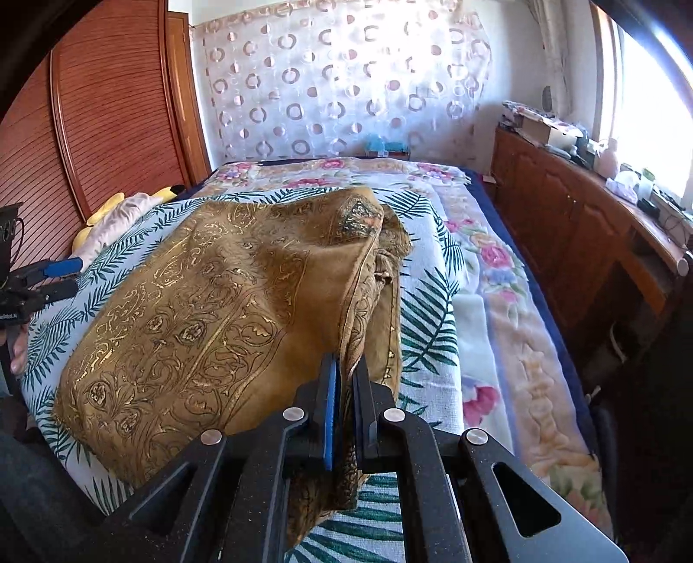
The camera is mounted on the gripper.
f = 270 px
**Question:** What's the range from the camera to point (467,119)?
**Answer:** Its depth is about 150 cm.

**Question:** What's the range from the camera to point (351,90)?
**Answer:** Its depth is about 152 cm.

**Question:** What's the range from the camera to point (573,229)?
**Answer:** Its depth is about 87 cm.

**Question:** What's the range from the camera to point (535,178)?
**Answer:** Its depth is about 113 cm.

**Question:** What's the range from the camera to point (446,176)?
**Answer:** Its depth is about 128 cm.

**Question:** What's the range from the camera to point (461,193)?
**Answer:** Its depth is about 113 cm.

